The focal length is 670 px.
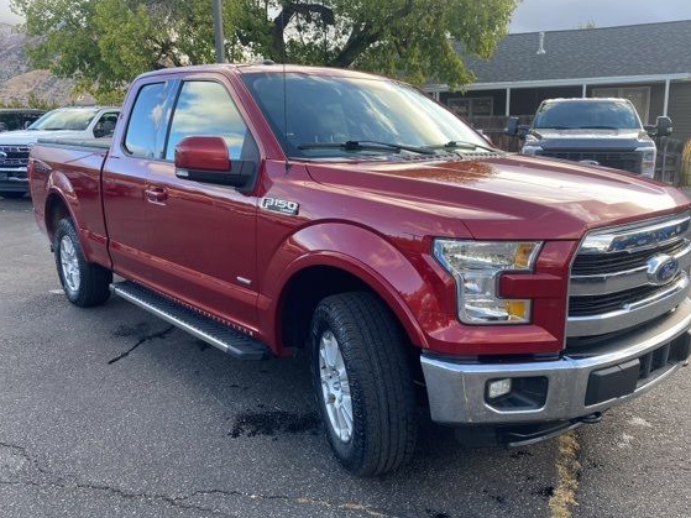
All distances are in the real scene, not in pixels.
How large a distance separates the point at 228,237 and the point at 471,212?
1578 millimetres

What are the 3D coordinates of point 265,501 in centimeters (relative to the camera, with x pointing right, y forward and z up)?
(-37, 304, -110)

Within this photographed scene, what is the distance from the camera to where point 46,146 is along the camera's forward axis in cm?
631

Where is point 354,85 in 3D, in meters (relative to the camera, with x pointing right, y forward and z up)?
(0.05, 4.23, 1.09)

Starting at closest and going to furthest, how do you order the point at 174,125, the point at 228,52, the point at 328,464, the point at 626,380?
the point at 626,380
the point at 328,464
the point at 174,125
the point at 228,52

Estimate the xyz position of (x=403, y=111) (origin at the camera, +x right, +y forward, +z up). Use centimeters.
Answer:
(37, 423, 93)

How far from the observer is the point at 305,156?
11.6ft

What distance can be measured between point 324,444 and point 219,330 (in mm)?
987

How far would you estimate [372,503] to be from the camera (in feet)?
9.84

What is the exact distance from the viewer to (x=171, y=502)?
303 centimetres

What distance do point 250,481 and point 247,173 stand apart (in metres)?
1.55

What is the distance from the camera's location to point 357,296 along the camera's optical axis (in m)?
3.07

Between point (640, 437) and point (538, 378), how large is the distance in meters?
1.32

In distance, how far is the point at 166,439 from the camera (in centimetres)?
363

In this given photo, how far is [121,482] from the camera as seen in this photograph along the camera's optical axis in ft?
10.5

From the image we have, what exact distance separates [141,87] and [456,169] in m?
2.79

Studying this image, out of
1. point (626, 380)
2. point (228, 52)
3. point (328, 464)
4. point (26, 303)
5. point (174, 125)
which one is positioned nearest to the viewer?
point (626, 380)

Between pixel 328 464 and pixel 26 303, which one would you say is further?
pixel 26 303

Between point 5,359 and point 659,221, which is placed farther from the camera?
point 5,359

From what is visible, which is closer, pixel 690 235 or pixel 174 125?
pixel 690 235

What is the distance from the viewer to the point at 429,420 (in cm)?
374

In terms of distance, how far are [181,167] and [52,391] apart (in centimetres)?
182

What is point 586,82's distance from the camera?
21.5 meters
